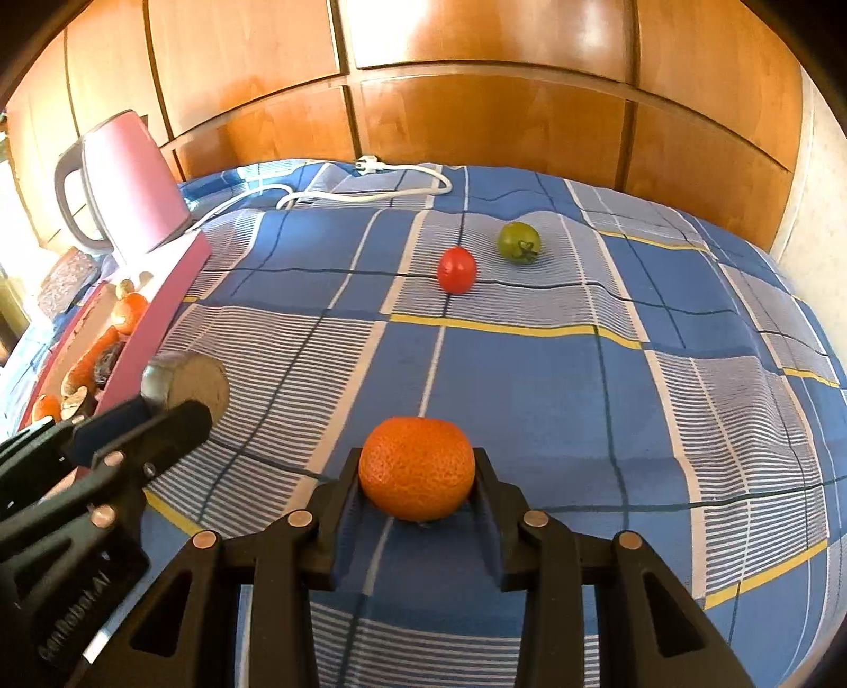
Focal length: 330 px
[request] Test: the mandarin width greater than 2 cm? Answer yes or no.
[reply] yes
[request] How far away from the viewer does the red tomato @ (x=456, y=269) sit in centimeters? Tell me briefly.
[reply] Roughly 19.4 cm.
[request] Can you see whether the green tomato @ (x=519, y=242) or the mandarin is farther from the camera? Tell me briefly.
[reply] My answer is the green tomato.
[request] Is the red tomato @ (x=456, y=269) small enough across to fit a 4 cm opening? Answer yes or no.
[reply] yes
